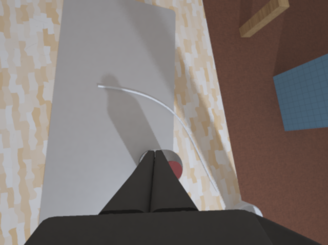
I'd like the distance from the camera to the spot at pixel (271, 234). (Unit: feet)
around 1.2 feet
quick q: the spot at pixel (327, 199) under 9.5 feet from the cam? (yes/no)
yes
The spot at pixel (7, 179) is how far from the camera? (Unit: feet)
around 1.1 feet
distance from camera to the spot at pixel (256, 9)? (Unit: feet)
around 5.7 feet
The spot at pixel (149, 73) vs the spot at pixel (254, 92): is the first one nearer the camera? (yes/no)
yes
